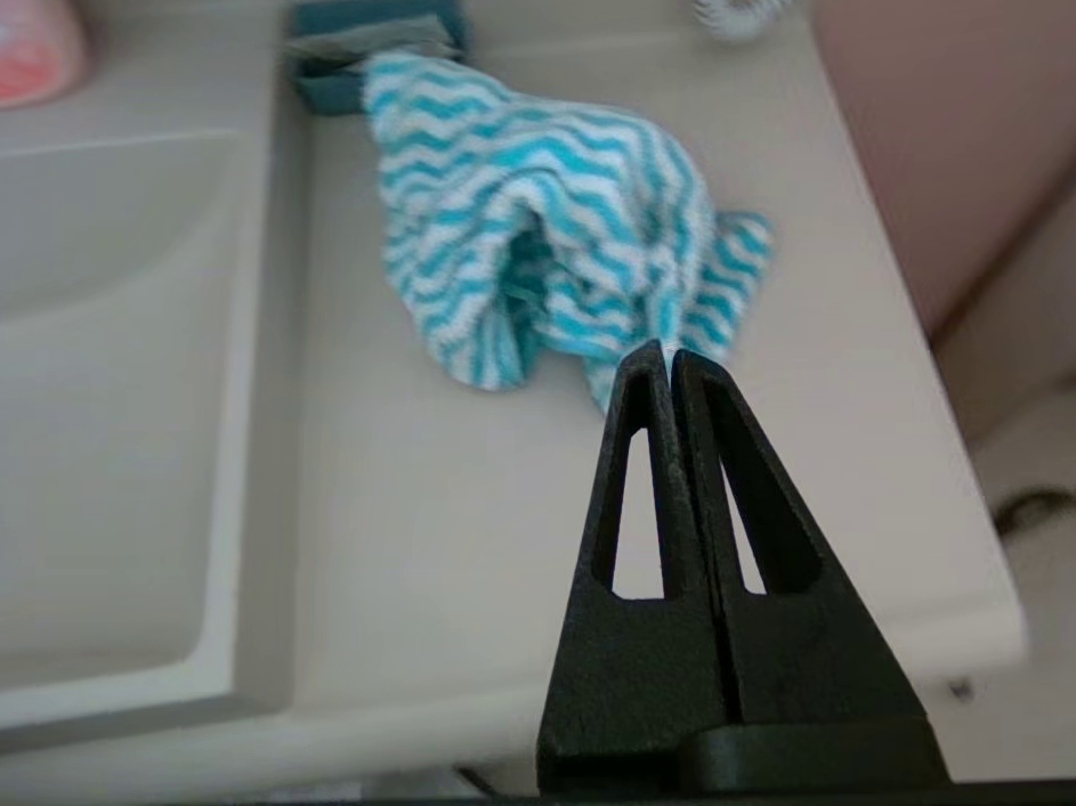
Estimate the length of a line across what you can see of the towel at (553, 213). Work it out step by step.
Actual span ≈ 15.8 cm
Edges: (504, 389), (585, 104)
Span in the image = sqrt((585 - 504)^2 + (389 - 104)^2) = 296 px
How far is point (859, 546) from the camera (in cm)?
39.6
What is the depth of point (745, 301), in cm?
44.9
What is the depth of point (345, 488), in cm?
41.4
